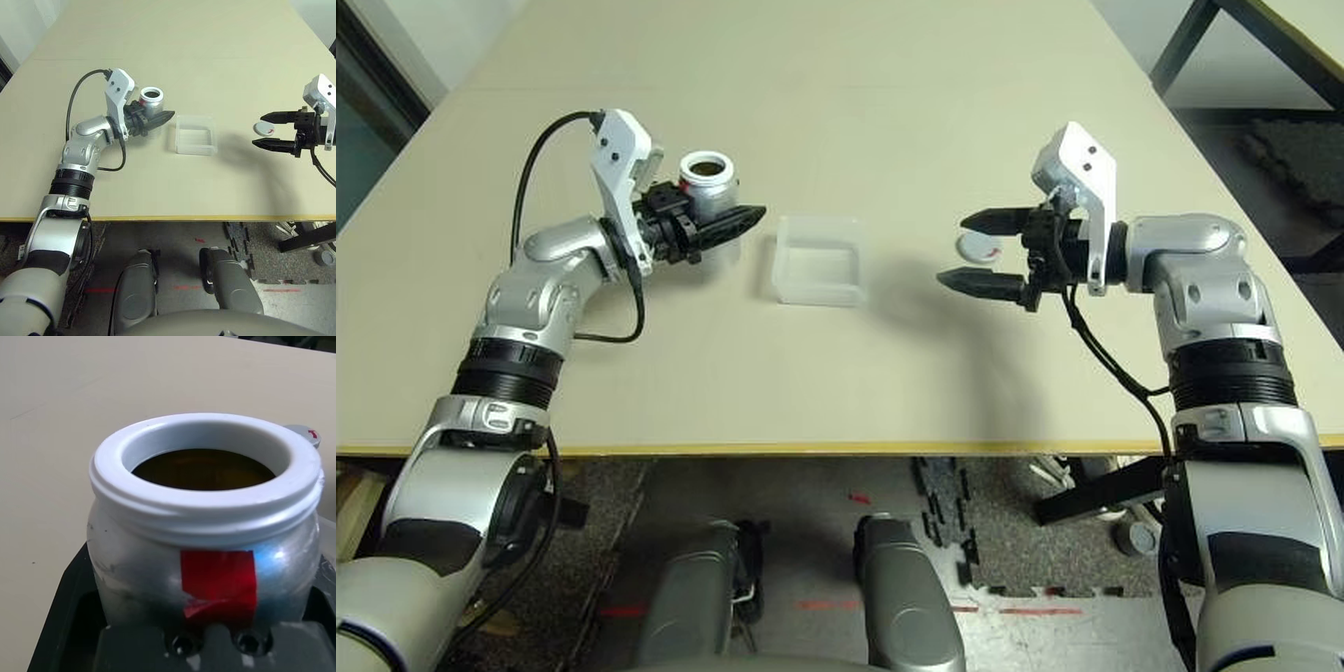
The medicine @ x=202, y=469 is less than 6.7 inches from camera, true? Write 1 for yes and 0 for no. 1
Tell me the distance from the camera to the spot at x=276, y=432. Give it in inches. ~3.3 inches
Which is the more distant of the spot at x=233, y=448 and the spot at x=269, y=644? the spot at x=233, y=448
